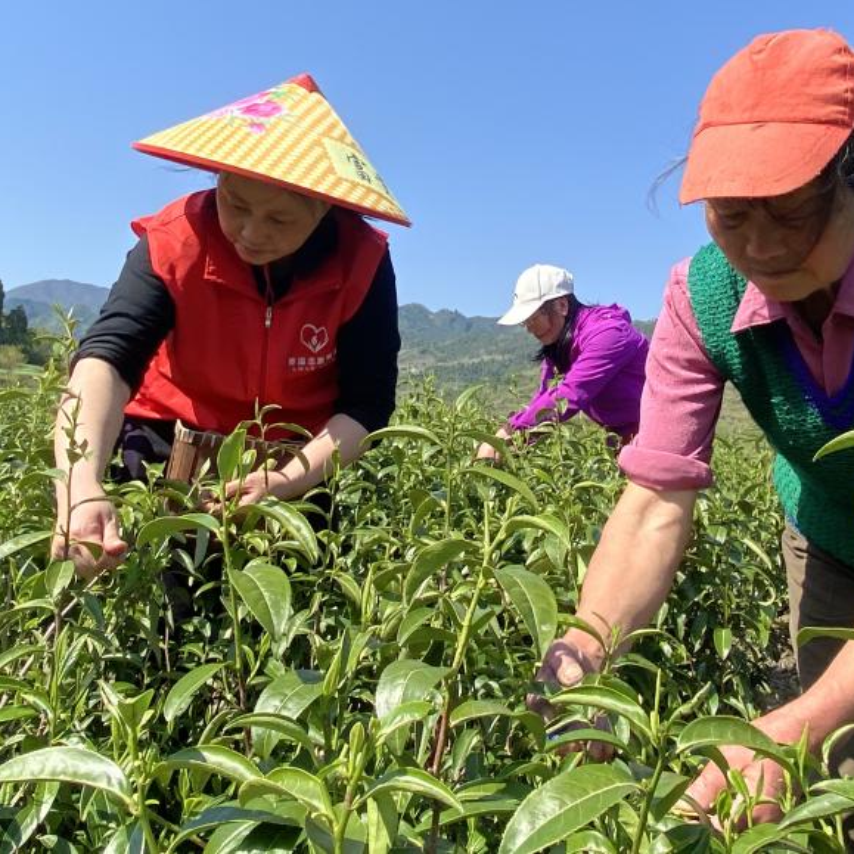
The estimated depth of the red baseball cap at <779, 114> from the camera is 4.3 feet.
The woman wearing conical hat at <241, 313> lies at roughly 6.1 feet from the camera.
The distance of the woman wearing conical hat at <241, 313> from the yellow conical straw hat at <283, 148> is about 0.9 feet.
A straight line from the pink long-sleeve shirt at <831, 360> to the red baseball cap at <779, 114> would be 1.2 feet long.
The pink long-sleeve shirt is at a depth of 5.0 feet.
